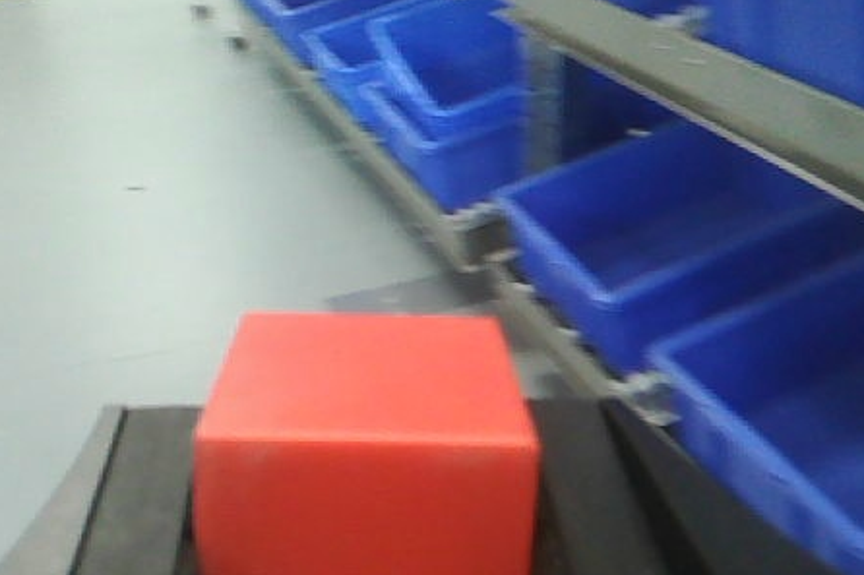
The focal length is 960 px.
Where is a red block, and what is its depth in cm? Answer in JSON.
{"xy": [367, 473], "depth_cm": 9.1}
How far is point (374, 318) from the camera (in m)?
0.11
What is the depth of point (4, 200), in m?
2.40
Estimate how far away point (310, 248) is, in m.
2.09
